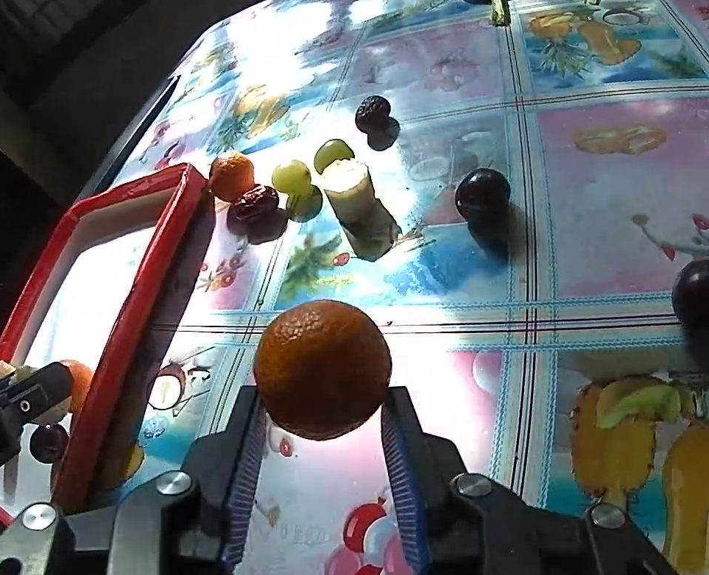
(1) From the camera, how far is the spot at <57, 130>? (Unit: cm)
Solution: 165.6 centimeters.
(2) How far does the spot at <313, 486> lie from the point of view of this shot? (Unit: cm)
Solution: 17.6 centimeters.
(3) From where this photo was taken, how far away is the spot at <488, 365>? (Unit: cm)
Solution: 17.6 centimeters.
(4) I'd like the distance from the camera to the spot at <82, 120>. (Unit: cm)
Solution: 165.6 centimeters.
